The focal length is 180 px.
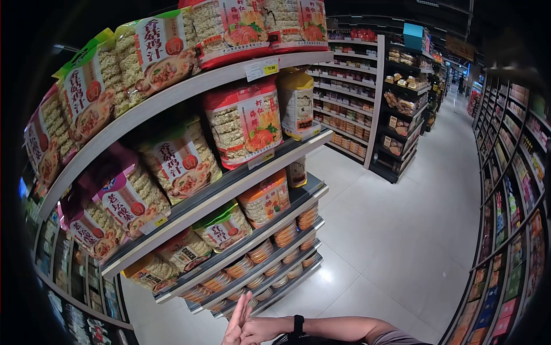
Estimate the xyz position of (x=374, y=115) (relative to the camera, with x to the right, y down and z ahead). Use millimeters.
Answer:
(998, -744, 1845)

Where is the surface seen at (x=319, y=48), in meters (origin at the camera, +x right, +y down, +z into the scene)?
(0.081, -0.366, 0.397)

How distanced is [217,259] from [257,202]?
29.5 cm

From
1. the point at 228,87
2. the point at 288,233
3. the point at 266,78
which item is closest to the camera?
the point at 228,87

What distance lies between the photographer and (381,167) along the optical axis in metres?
2.248

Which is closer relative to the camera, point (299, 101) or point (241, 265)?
point (299, 101)

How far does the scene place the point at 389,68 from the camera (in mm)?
1392

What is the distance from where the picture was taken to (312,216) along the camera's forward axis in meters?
0.993

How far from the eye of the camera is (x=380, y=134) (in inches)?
77.59

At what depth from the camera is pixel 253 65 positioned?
32.7 centimetres

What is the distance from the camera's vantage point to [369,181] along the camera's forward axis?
7.219 feet

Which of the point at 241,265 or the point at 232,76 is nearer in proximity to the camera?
the point at 232,76

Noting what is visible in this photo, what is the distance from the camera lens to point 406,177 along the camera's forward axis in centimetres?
214.0

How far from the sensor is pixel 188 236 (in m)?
0.514

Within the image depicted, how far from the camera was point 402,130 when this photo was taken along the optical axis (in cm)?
166.0

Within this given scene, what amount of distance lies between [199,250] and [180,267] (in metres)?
0.128

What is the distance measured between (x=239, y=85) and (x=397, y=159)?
2143 mm

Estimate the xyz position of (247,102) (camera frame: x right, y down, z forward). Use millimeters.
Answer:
(-103, -182, 390)

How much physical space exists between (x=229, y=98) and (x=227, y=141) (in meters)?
0.108

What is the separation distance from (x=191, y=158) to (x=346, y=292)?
1602mm

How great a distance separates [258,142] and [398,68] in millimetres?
1917

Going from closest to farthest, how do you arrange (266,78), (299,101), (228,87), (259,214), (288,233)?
(228,87) → (266,78) → (299,101) → (259,214) → (288,233)

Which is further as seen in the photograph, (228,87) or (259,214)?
(259,214)
